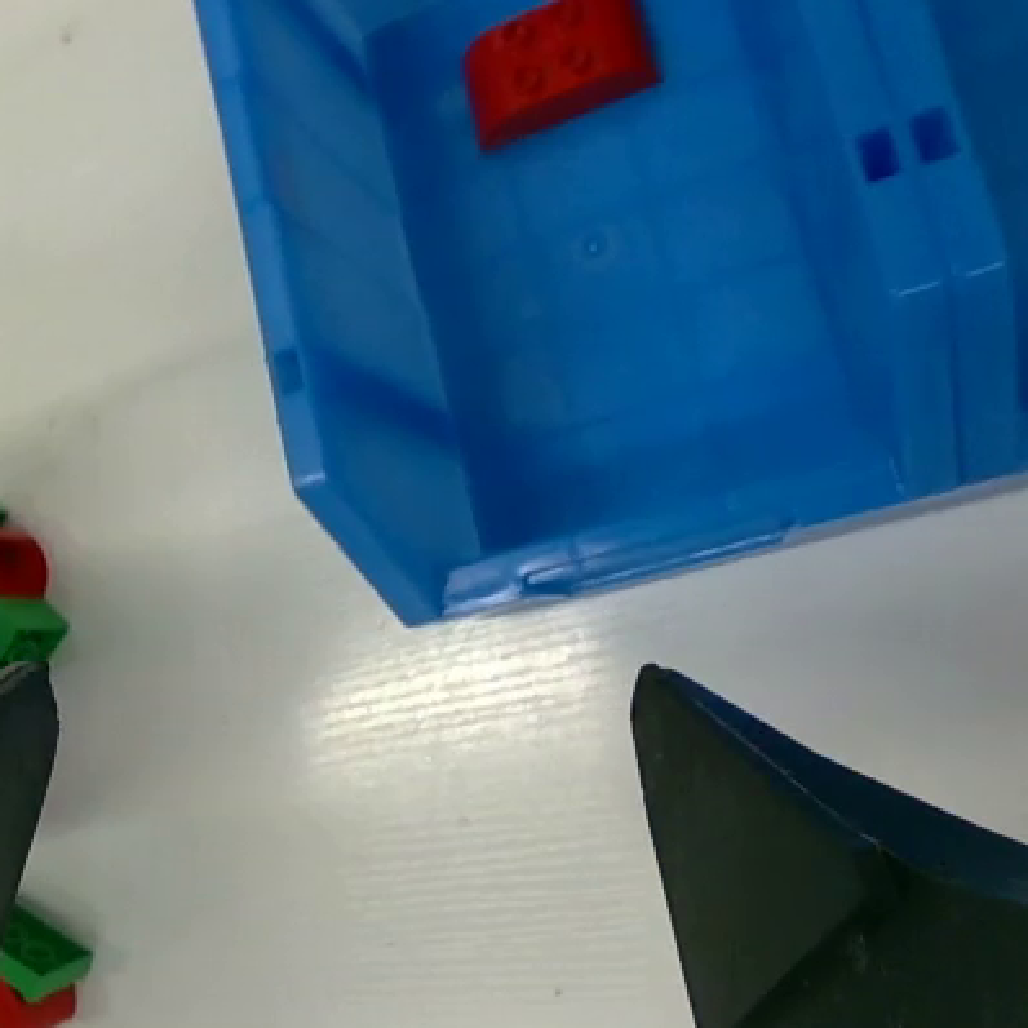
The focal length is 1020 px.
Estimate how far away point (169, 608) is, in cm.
40.0
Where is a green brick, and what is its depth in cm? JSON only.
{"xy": [37, 962], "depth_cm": 38.9}
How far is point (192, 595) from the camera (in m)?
0.396
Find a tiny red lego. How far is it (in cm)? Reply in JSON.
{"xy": [577, 52], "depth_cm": 33.0}
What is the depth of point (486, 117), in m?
0.344
